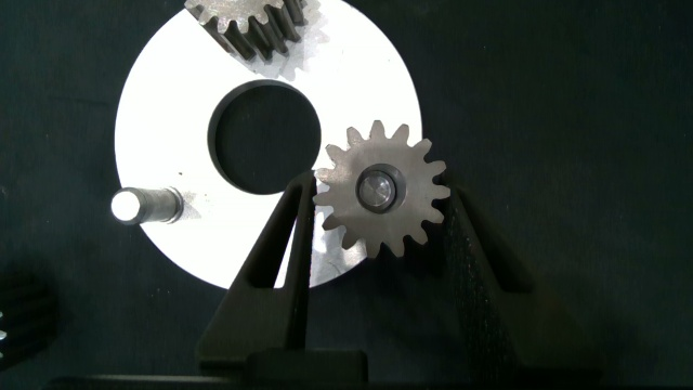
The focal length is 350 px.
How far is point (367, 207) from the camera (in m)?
0.113
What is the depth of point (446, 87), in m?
0.157
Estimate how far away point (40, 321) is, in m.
0.157
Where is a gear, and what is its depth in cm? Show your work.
Location: (383, 191)
Opposite edges: (320, 180), (440, 199)
Span in the image = sqrt((440 - 320)^2 + (199 - 180)^2) = 121 px
Physical span: about 3.8 cm
Depth = focal length * physical span / span in the image = 350 * 3.8 / 121 = 11.0 cm
